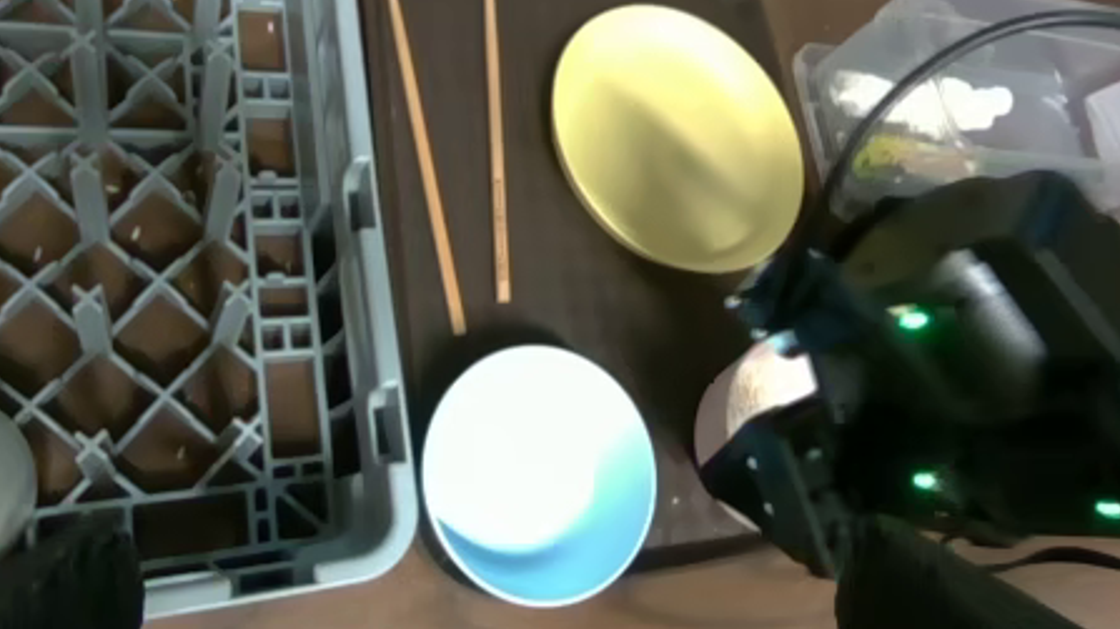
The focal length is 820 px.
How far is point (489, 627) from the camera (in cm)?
40.1
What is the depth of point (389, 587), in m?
0.390
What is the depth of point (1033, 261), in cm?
21.9
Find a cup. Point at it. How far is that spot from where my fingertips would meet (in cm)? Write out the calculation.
Where the fingertips would meet: pixel (471, 562), depth: about 9.5 cm
Cup: pixel (537, 447), depth: about 42.7 cm
Ahead = object depth - fingertip depth = 42.7 - 9.5 = 33.2 cm
Right of the fingertips: about 3.1 cm
Down from the fingertips: about 5.7 cm
Distance = sqrt(ahead^2 + right^2 + down^2) = sqrt(33.2^2 + 3.1^2 + 5.7^2) = 33.8 cm
